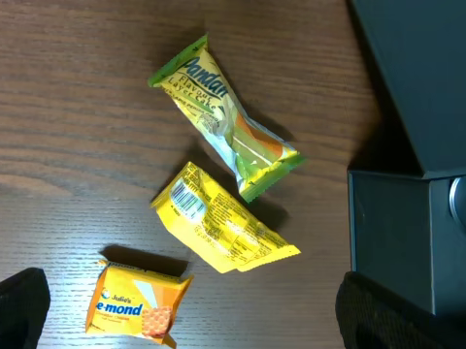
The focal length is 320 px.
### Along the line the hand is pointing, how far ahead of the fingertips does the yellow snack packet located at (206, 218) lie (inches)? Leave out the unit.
4.7

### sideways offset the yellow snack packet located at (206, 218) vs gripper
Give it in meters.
right by 0.012

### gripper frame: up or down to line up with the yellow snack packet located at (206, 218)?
down

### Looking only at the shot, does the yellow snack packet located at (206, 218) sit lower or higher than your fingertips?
higher

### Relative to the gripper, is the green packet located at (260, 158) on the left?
no

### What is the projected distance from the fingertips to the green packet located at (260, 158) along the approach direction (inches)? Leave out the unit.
5.5

